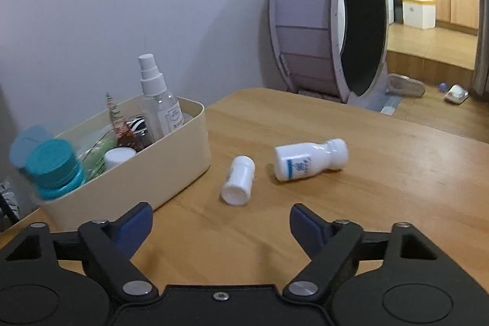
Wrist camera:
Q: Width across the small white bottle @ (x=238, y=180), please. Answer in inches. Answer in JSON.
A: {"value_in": 1.0}
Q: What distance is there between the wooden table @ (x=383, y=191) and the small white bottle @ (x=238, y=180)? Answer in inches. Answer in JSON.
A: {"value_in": 5.6}
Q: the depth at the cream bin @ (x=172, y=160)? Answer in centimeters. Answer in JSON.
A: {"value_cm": 26.5}
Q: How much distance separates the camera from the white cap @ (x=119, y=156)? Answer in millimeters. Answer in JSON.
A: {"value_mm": 237}
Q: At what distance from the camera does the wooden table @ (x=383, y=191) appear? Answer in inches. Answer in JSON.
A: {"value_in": 9.3}
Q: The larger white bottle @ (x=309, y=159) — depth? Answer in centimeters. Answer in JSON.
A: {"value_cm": 26.1}
